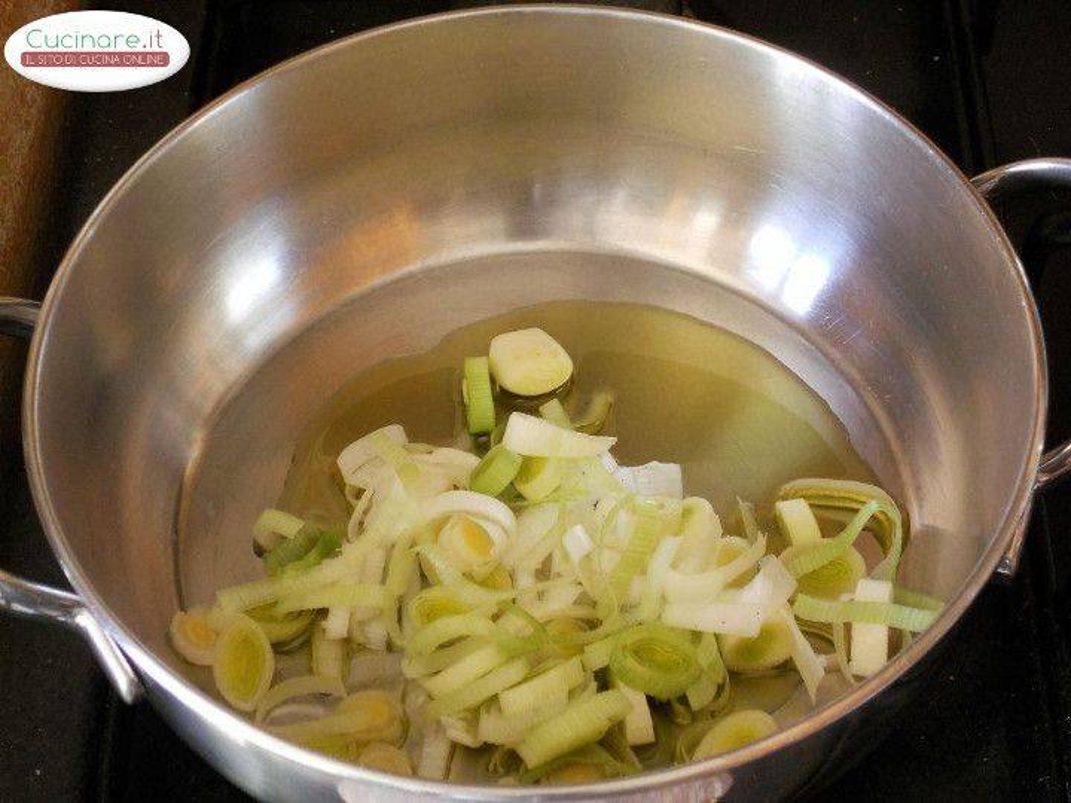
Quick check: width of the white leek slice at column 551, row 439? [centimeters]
Approximately 0.7 centimeters.
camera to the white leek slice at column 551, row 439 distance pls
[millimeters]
Approximately 458 millimeters.
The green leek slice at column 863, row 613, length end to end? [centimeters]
Approximately 3.1 centimeters.
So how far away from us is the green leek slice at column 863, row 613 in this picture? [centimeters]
Approximately 42.8 centimeters.
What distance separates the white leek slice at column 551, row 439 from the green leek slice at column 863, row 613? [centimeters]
Approximately 8.4 centimeters.
